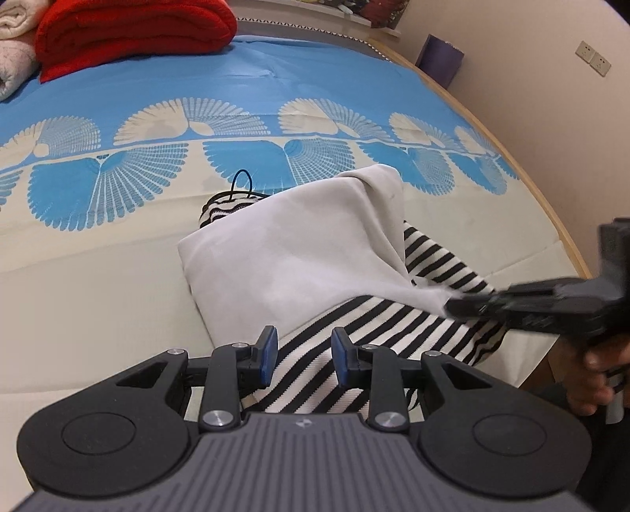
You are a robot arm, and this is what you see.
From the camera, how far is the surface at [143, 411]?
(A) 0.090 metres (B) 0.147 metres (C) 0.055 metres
C
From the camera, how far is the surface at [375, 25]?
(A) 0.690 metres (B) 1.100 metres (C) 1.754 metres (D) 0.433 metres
B
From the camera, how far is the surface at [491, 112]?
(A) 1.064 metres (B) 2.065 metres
A
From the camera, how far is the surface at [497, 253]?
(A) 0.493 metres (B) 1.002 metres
A
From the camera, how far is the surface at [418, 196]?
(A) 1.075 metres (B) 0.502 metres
B
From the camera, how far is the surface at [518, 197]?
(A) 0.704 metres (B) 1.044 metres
A
